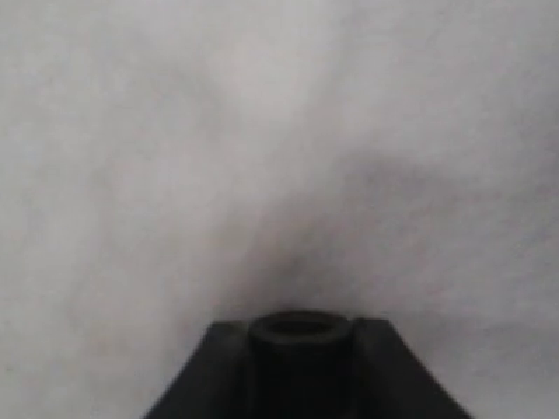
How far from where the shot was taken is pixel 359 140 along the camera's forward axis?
0.381ft

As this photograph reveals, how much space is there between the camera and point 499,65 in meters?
0.116

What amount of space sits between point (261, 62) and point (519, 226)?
2.11 inches

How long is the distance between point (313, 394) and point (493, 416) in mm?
43

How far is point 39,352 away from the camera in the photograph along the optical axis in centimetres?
11.7

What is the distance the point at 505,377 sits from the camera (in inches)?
5.01

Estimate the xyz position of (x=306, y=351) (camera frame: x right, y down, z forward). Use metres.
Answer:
(0.004, 0.021, 0.104)

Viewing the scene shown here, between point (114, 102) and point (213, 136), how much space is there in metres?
0.017

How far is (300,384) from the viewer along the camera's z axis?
104mm

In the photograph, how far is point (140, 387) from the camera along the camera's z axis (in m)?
0.120

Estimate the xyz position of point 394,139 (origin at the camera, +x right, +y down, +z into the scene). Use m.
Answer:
(0.020, -0.012, 0.117)

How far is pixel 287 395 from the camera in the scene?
105mm

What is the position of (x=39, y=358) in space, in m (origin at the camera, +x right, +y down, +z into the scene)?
(-0.040, 0.024, 0.117)

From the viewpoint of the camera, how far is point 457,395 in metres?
0.127

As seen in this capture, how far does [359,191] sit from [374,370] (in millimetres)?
33

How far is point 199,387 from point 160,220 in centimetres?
3.2

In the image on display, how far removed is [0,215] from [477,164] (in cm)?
7.9

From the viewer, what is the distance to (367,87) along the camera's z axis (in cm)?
11.4
